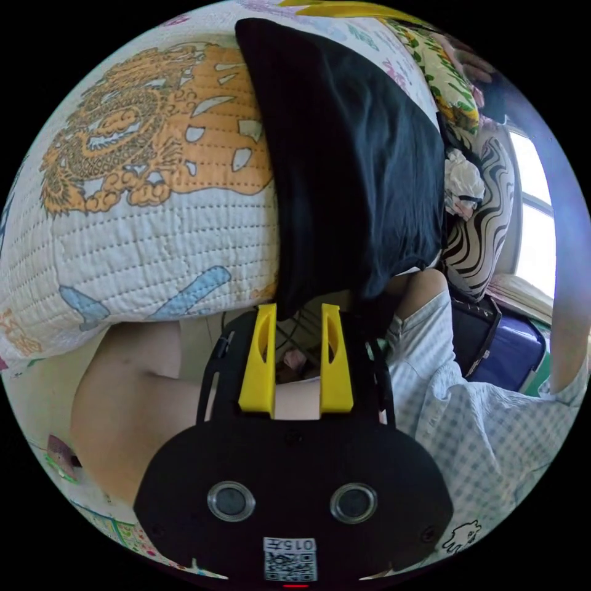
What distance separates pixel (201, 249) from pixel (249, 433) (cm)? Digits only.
10.0
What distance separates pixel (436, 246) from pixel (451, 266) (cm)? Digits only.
31.2
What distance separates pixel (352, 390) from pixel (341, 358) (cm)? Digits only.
1.7
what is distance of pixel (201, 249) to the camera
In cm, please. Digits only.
9.5
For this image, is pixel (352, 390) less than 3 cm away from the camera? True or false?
False.
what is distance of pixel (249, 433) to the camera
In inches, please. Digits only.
1.8
